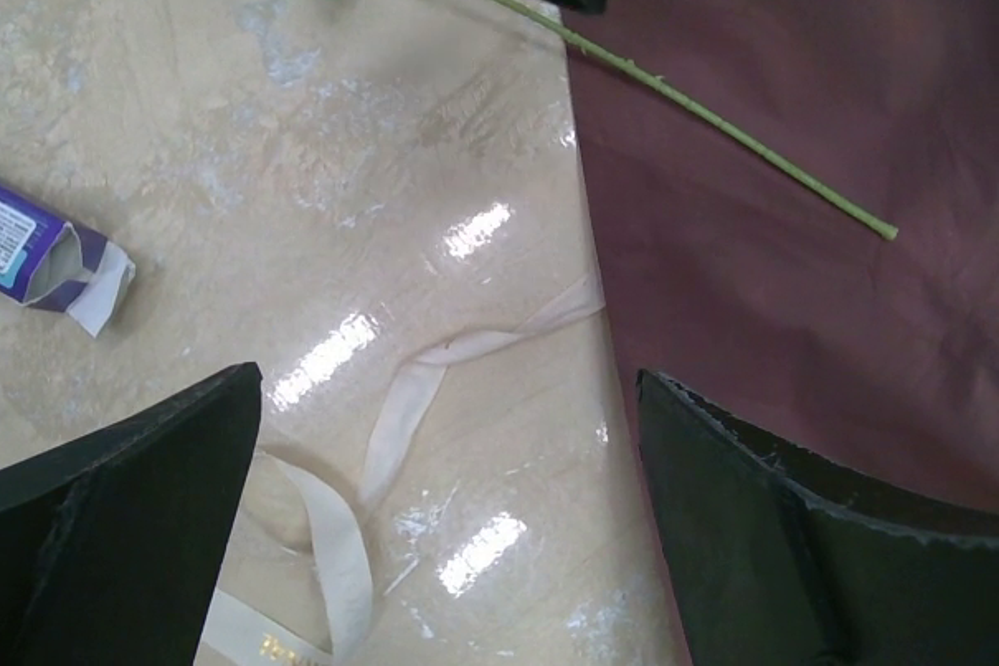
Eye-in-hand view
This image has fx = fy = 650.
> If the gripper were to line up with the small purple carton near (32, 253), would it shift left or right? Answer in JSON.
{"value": "left"}
